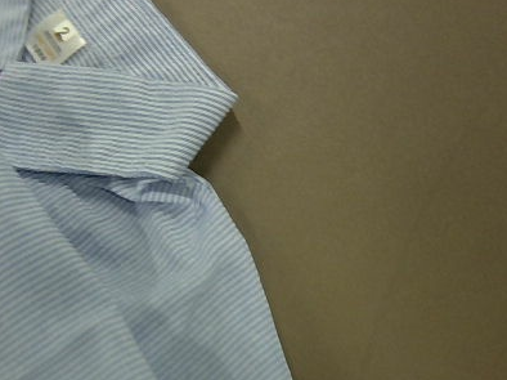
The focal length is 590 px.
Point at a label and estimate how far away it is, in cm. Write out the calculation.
Pixel: (54, 39)
Edges: (32, 56), (73, 26)
Size in pixels = √((73 − 32)² + (56 − 26)²) = 51 px
Physical size ≈ 2.4 cm
Depth = focal length × physical size / size in pixels = 590 × 2.4 / 51 = 27.8 cm
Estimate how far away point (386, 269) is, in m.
0.242
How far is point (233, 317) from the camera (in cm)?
23.7
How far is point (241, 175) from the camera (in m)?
0.257
